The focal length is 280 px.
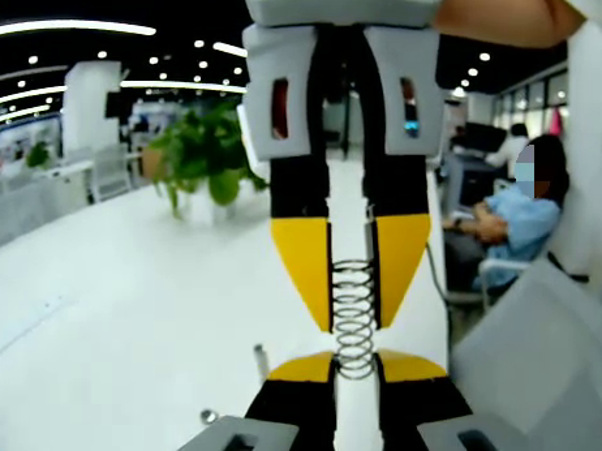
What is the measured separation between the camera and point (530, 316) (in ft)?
0.598

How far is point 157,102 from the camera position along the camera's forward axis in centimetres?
474.4

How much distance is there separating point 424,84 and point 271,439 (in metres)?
0.131

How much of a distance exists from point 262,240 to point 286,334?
29.7 cm

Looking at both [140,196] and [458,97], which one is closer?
[140,196]

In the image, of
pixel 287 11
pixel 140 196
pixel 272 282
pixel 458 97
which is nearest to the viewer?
pixel 287 11

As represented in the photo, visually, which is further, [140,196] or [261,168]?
[140,196]

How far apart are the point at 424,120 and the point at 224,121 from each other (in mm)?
579

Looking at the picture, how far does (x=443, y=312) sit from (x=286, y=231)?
0.351 metres

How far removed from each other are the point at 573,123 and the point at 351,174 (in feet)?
8.295

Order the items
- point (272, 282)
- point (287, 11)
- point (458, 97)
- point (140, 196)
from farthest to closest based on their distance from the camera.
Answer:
point (458, 97), point (140, 196), point (272, 282), point (287, 11)

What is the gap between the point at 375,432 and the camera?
19.6 centimetres

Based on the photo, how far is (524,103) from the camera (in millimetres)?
3522

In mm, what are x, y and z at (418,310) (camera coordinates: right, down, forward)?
(168, 126, 364)

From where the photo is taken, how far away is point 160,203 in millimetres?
876

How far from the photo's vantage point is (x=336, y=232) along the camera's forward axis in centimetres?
64.1

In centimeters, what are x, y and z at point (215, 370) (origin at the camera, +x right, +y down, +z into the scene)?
(-10.3, 16.1, 27.2)

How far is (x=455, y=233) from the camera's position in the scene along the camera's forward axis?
3.329ft

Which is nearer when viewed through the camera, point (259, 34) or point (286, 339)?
point (259, 34)

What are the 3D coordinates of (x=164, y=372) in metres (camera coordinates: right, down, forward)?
(-0.165, 0.165, 0.261)

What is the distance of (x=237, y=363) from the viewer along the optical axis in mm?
286

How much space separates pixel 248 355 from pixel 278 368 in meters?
0.238

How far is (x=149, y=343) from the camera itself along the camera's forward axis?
30.0 cm
